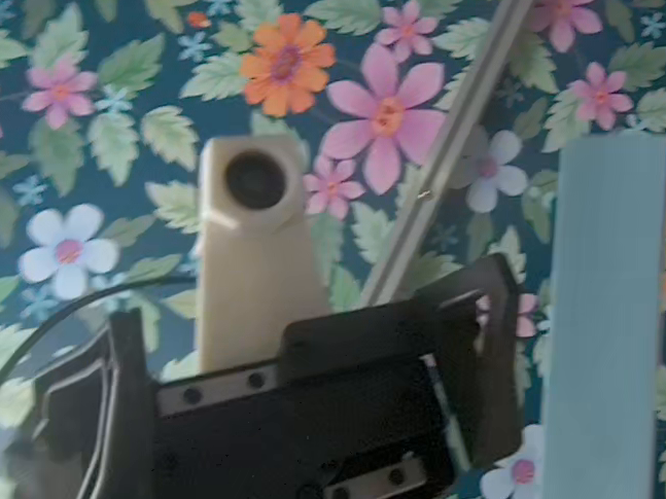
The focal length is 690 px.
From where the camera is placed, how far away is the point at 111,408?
19.7 centimetres

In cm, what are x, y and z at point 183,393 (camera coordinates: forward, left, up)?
(23.7, 4.0, -4.0)

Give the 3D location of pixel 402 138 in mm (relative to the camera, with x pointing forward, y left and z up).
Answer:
(730, -78, 109)

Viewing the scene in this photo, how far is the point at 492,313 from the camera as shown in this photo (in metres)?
0.209

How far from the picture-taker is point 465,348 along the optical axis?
23.1 cm

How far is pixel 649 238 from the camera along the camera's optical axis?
0.205 feet

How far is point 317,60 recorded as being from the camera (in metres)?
0.749

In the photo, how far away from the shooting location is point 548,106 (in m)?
0.704

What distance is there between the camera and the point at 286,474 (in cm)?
23.2

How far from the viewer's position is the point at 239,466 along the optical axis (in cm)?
23.1

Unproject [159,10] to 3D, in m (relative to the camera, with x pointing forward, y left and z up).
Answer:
(0.785, 0.162, 0.229)

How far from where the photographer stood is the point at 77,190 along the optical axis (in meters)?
0.798
